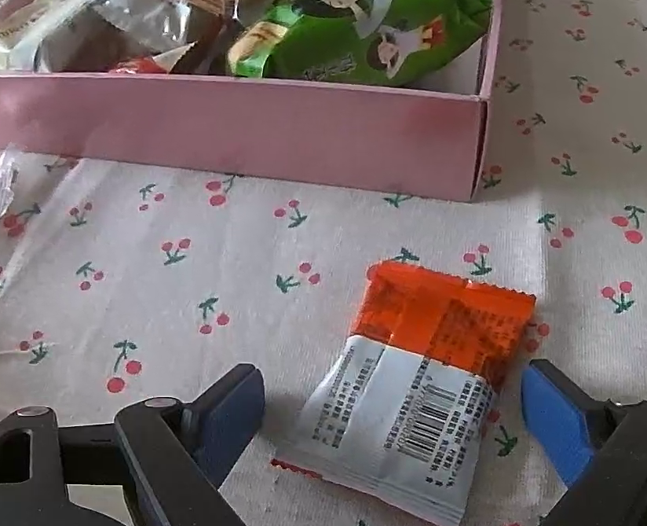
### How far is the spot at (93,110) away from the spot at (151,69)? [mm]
Somewhere around 29 mm.

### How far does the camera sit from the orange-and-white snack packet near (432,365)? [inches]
The orange-and-white snack packet near (432,365) sits about 6.1 in away.

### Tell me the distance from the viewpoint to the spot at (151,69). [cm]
Around 21.2 cm.

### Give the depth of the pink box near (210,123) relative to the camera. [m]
The camera is 0.205 m from the pink box near (210,123).

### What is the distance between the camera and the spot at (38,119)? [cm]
Maybe 22.8 cm.

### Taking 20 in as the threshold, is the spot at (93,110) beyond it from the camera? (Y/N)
N

